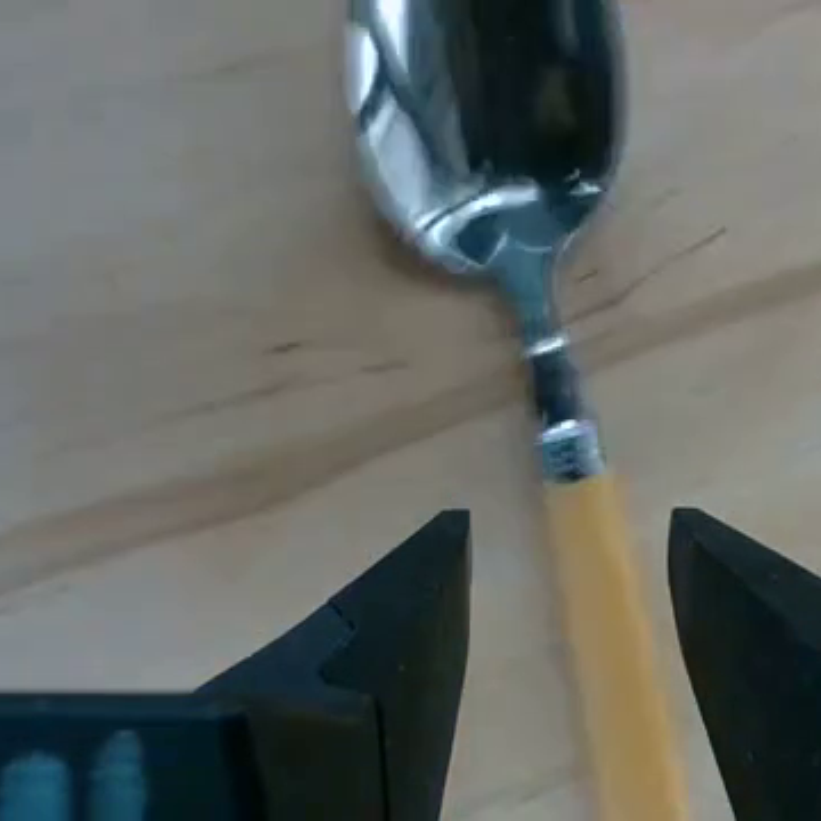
What's the approach distance from the fingertips to the spoon? Report lengths in meters.
0.028
After going 0.072 m forward, am I still short of the wooden handle?
nope
how much do we shift the wrist sideways to center the fingers on the wooden handle
Report lengths in meters. Positive means right.
0.009
